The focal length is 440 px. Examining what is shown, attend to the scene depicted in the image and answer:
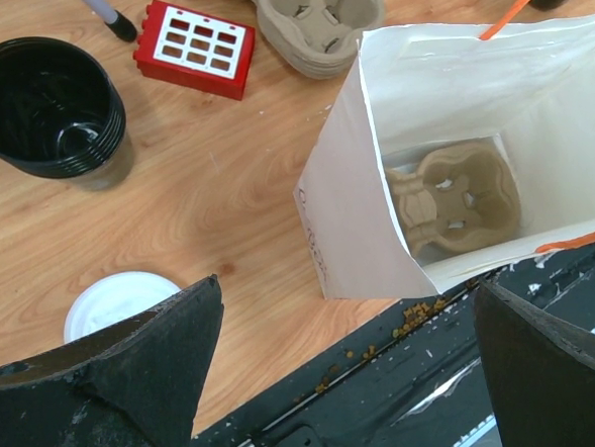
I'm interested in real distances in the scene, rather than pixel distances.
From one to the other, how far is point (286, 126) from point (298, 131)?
0.043 feet

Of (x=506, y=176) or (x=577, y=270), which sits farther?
(x=577, y=270)

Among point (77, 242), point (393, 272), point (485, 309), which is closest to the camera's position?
point (485, 309)

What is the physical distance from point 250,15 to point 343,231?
31.1 centimetres

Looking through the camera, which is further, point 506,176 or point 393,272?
point 506,176

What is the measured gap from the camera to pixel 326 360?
1.423ft

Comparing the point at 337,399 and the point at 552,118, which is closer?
the point at 552,118

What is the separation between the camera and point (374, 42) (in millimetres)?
190

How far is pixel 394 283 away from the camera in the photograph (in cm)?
20.6

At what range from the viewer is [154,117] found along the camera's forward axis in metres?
0.440

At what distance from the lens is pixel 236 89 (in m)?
0.430

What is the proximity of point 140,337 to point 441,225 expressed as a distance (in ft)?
1.280

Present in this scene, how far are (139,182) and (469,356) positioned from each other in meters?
0.371

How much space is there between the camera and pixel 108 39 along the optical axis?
448 mm

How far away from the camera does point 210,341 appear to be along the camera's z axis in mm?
139

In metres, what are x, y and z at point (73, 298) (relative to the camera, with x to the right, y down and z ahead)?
(-0.194, 0.066, 0.403)

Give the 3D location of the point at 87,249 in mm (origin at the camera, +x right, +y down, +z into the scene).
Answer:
(-185, 23, 412)

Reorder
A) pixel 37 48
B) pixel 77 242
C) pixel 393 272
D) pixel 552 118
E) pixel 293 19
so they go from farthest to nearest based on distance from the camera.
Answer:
pixel 293 19
pixel 77 242
pixel 552 118
pixel 37 48
pixel 393 272

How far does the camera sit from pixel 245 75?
1.407 ft

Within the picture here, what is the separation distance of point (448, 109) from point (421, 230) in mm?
130

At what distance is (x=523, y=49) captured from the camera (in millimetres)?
231

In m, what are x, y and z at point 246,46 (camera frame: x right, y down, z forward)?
(-0.047, -0.169, 0.429)

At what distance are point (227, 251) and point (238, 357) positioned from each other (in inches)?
3.92
